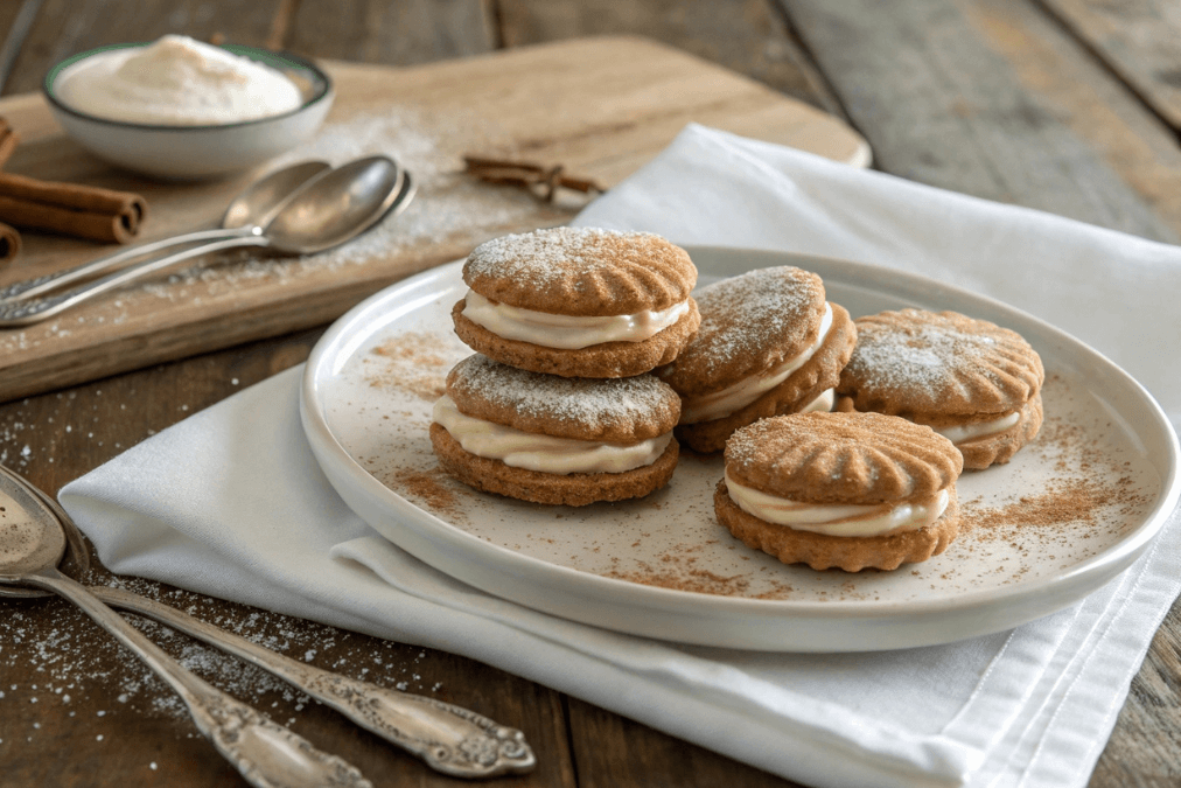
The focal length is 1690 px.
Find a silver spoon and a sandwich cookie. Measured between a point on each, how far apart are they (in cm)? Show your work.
Silver spoon: pixel (340, 692), depth ~ 37.2 cm
Sandwich cookie: pixel (553, 433), depth ~ 41.4 cm
Difference in the image plane ~ 7.4 cm
Depth difference = 41.4 - 37.2 = 4.2 cm
Distance = sqrt(difference in the image plane**2 + depth difference**2) = sqrt(7.4**2 + 4.2**2) = 8.5 cm
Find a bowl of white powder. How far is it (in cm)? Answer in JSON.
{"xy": [187, 105], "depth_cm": 60.2}
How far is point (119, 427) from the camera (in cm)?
48.6
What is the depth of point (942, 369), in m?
0.441
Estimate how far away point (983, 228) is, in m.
0.553
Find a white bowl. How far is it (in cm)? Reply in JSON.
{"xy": [198, 140], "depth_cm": 59.3}
